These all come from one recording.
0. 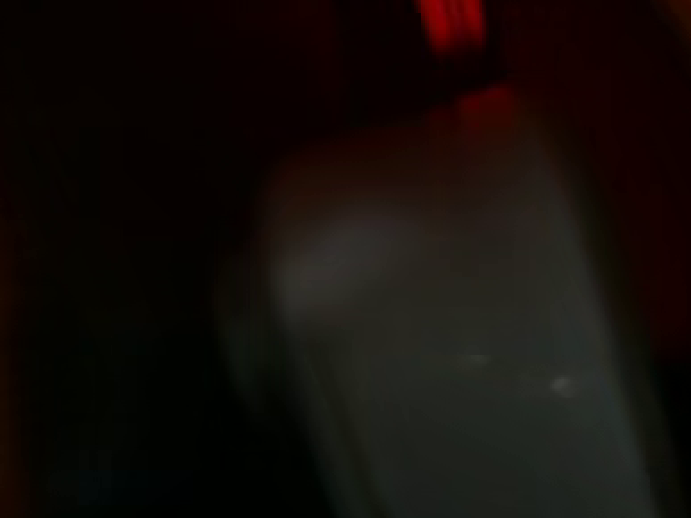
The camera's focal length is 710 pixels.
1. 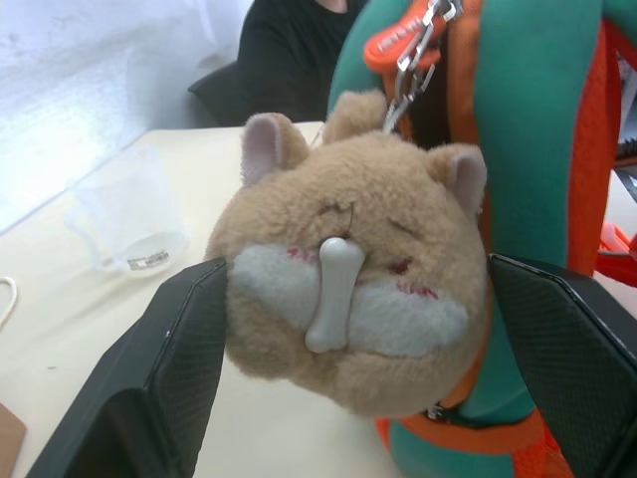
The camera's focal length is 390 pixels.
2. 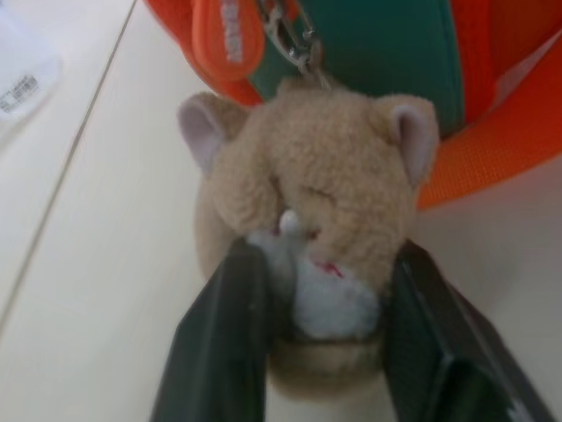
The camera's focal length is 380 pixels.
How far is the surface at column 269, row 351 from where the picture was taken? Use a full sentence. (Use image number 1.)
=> The depth of the surface at column 269, row 351 is 9.2 centimeters.
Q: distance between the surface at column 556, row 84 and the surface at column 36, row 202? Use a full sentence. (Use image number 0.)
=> From the surface at column 556, row 84 to the surface at column 36, row 202 it is 6.9 centimeters.
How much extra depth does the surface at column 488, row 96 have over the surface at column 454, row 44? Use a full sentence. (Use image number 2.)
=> Seen from the camera, the surface at column 488, row 96 lies further off than the surface at column 454, row 44 by about 2.2 centimeters.
